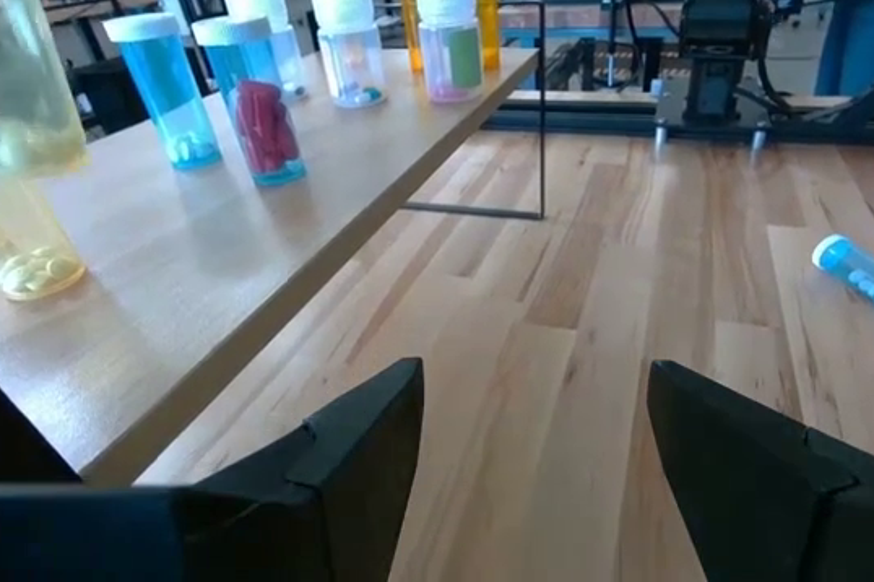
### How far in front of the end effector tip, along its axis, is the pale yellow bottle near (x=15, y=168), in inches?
Approximately 2.1 inches.

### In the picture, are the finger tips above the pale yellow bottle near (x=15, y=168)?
No.

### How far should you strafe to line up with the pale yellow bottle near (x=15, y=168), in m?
Left 0.148 meters.

